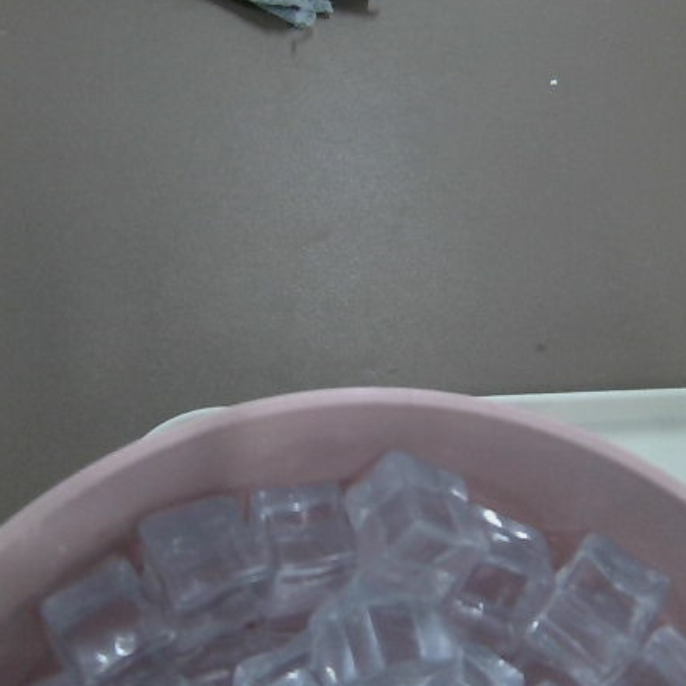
What size is the ice at (597, 619) along its longest edge? Answer in centimetres. Round it. 3 centimetres.
Estimate the distance from the camera to the ice at (597, 619). Answer in centimetres. Round it. 16 centimetres.
